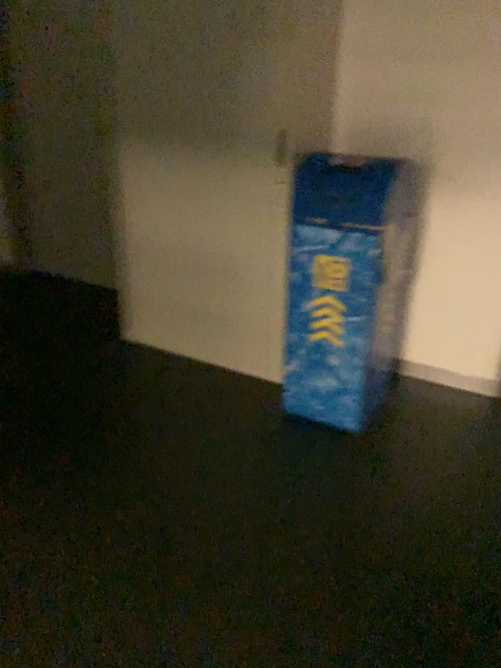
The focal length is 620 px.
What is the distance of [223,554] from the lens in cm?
193

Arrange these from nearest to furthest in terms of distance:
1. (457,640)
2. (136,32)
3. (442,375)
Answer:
(457,640) < (136,32) < (442,375)

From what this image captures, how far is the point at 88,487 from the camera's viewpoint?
2215mm

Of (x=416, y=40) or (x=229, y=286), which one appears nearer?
(x=416, y=40)

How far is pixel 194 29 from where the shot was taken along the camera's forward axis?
100.0 inches

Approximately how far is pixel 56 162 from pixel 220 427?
7.54 feet

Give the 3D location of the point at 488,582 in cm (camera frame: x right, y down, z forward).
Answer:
(71, 74, 186)

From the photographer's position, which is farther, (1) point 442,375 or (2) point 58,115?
(2) point 58,115

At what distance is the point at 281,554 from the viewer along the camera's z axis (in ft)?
6.37

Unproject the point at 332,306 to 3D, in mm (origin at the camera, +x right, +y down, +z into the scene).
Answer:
(322, -109, 2417)

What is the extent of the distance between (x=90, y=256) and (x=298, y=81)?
6.91 feet

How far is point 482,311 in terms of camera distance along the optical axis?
2.78m

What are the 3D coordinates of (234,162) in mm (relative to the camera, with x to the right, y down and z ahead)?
(-67, -744, 2675)

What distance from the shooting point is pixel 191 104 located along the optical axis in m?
2.67

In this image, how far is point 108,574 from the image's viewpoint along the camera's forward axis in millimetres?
1849

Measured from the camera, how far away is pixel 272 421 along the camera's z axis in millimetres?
2668

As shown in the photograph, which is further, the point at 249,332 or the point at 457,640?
the point at 249,332

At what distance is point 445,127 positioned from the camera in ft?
8.45

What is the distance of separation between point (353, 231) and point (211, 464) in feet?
3.35

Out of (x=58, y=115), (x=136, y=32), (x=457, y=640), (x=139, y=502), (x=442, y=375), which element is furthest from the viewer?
(x=58, y=115)

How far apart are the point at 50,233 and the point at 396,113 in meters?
2.54

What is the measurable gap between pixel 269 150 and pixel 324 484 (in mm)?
1364

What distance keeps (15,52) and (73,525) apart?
306 cm
